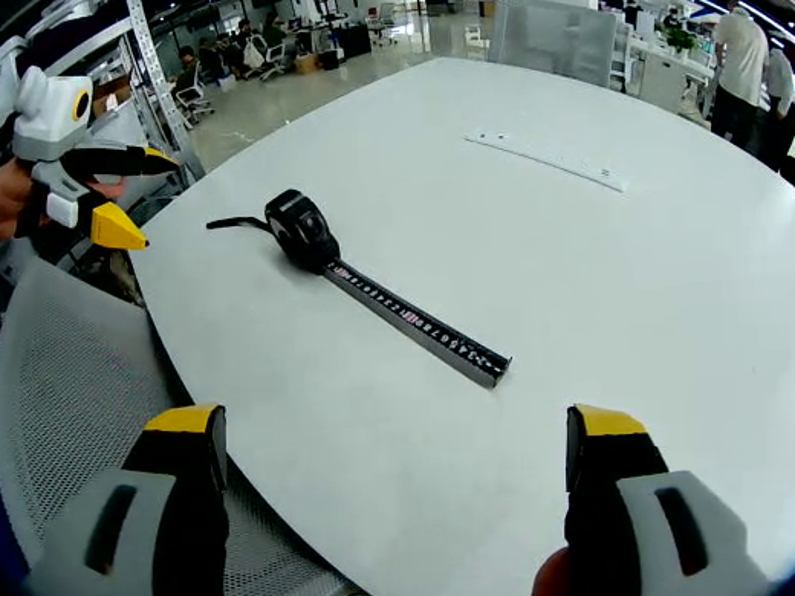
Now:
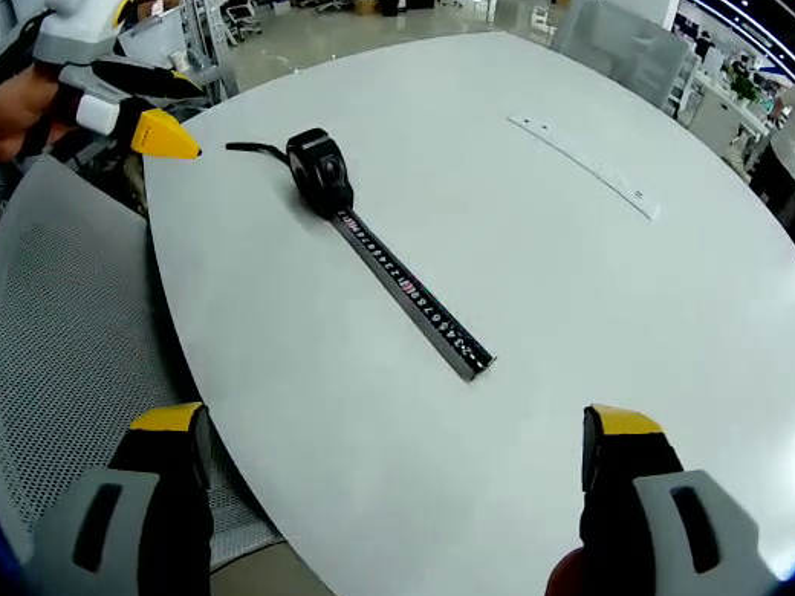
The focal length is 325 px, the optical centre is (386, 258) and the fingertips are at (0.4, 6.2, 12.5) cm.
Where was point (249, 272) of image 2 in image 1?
[256, 338]
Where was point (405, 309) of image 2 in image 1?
[414, 338]
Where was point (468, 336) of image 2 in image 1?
[480, 347]
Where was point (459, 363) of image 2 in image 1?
[477, 373]
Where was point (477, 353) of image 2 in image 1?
[493, 360]
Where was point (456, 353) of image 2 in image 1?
[472, 365]
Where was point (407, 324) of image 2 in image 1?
[419, 351]
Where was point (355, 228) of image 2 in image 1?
[347, 276]
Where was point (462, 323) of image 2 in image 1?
[470, 336]
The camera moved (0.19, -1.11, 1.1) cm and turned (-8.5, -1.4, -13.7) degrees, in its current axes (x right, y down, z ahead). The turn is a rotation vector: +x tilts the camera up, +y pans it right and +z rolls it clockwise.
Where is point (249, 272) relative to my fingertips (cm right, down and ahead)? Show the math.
Same point in image 1: (256, 338)
Lens distortion: too large to triangulate
Depth by eye: about 31.7 cm
Right of the camera: about -14.2 cm
Down from the camera: about 1.4 cm
From the fingertips = (right, down, depth) - fingertips = (-14.2, 1.4, 31.7) - (0.4, 6.2, 12.5) = (-14.6, -4.8, 19.2) cm
Would closing now pinch that exact spot? no
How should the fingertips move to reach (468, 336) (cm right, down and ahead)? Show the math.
Same point in image 1: (480, 347)
Lens distortion: too large to triangulate
Depth by eye: about 25.8 cm
Right of the camera: about 6.8 cm
Down from the camera: about 6.5 cm
From the fingertips = (right, down, depth) - fingertips = (6.8, 6.5, 25.8) - (0.4, 6.2, 12.5) = (6.4, 0.3, 13.3) cm
Would closing now pinch that exact spot? no
